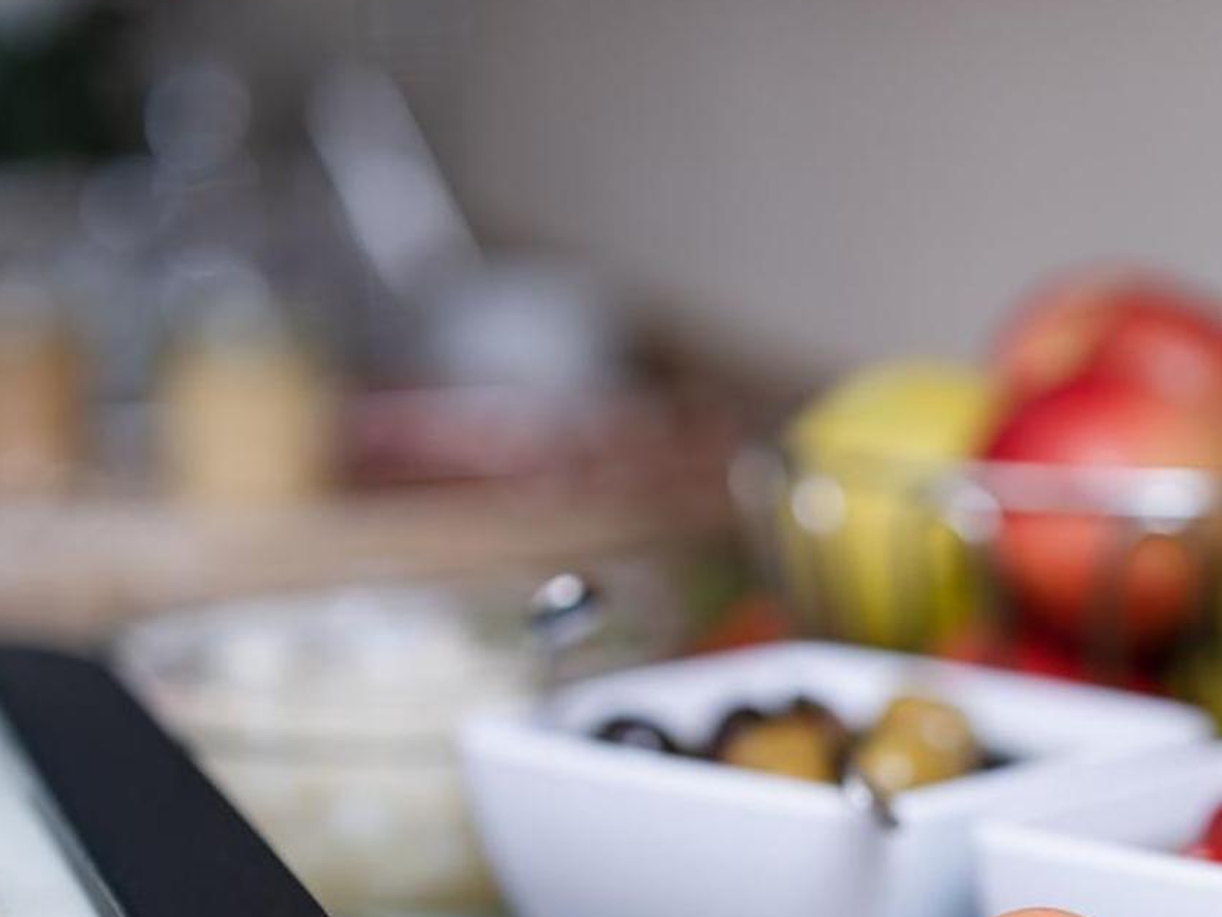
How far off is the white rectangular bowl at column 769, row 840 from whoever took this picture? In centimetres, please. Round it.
About 107 cm.
